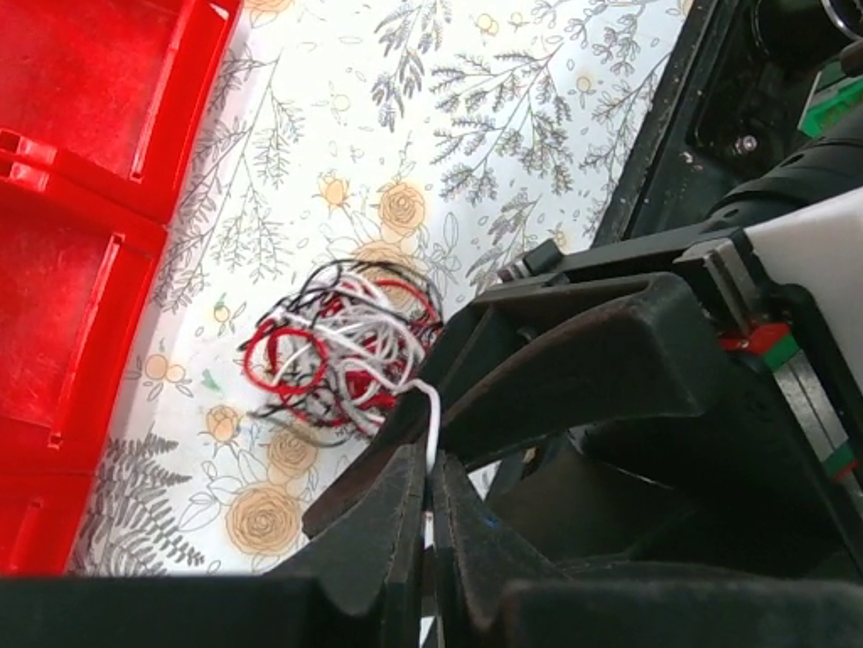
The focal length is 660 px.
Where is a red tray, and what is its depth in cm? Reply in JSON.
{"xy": [31, 277], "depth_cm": 32.0}
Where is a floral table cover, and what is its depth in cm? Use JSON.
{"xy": [435, 125], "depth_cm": 37.4}
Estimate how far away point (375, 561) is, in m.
0.084
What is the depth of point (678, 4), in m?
0.413
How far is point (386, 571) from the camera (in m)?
0.080
